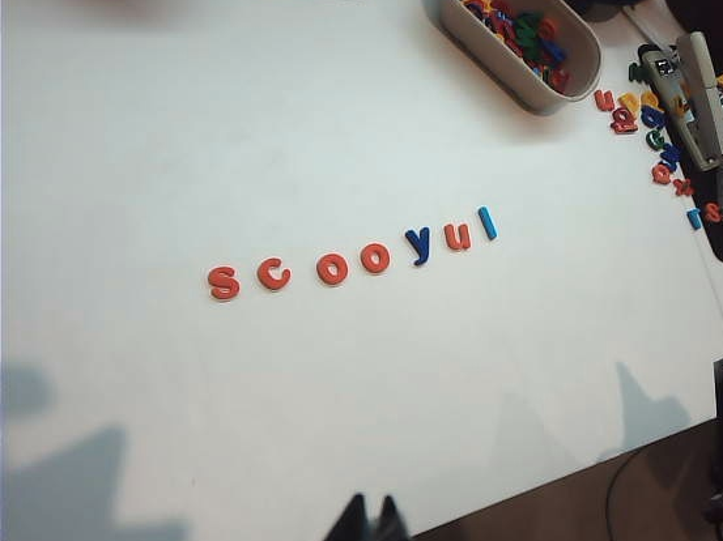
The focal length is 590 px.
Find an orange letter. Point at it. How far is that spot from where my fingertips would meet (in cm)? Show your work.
Where the fingertips would meet: pixel (371, 517), depth: about 9.5 cm
Orange letter: pixel (225, 285), depth: about 43.7 cm
Ahead = object depth - fingertip depth = 43.7 - 9.5 = 34.2 cm
Right of the fingertips: about -14.1 cm
Down from the fingertips: about -3.4 cm
Distance = sqrt(ahead^2 + right^2 + down^2) = sqrt(34.2^2 + (-14.1)^2 + (-3.4)^2) = 37.1 cm
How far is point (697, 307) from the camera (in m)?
0.66
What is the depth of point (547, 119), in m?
0.64
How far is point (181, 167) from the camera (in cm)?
45.0
